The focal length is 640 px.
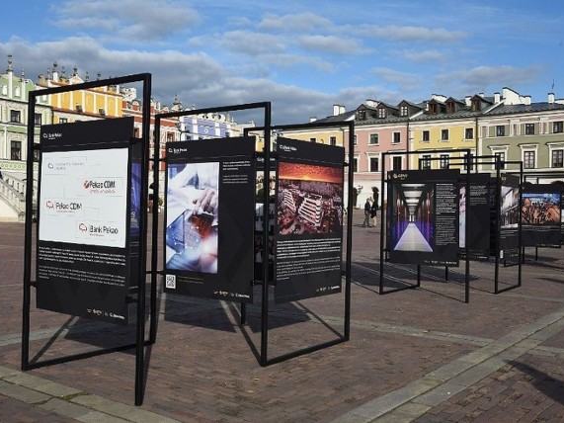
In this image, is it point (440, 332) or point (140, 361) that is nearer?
point (140, 361)

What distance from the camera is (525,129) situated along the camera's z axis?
7035 centimetres

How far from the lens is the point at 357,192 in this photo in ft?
248

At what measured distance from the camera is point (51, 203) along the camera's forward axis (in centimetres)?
605

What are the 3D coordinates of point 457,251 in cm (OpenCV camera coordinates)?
(307, 70, 1128)

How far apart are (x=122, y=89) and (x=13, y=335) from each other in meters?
73.9

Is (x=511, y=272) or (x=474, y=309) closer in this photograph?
(x=474, y=309)

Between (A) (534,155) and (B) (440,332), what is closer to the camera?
(B) (440,332)

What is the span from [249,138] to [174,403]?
2.73 metres

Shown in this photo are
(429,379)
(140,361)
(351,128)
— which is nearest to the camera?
(140,361)

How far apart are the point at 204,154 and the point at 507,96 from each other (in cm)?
7411

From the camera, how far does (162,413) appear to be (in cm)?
497

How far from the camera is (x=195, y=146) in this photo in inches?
278

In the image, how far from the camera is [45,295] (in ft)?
20.1

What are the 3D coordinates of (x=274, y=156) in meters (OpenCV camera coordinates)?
(-0.08, -0.56, 6.62)

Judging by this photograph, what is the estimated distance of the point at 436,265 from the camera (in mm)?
11351

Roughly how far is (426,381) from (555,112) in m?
68.8

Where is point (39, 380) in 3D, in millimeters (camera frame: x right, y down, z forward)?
(-2185, 1524, 5775)

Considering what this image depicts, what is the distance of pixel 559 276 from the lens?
610 inches

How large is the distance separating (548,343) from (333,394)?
11.7 ft

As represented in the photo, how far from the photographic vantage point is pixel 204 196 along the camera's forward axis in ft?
23.0

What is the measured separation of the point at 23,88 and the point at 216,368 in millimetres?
62104

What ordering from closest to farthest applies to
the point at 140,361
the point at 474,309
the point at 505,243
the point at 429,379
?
the point at 140,361 < the point at 429,379 < the point at 474,309 < the point at 505,243
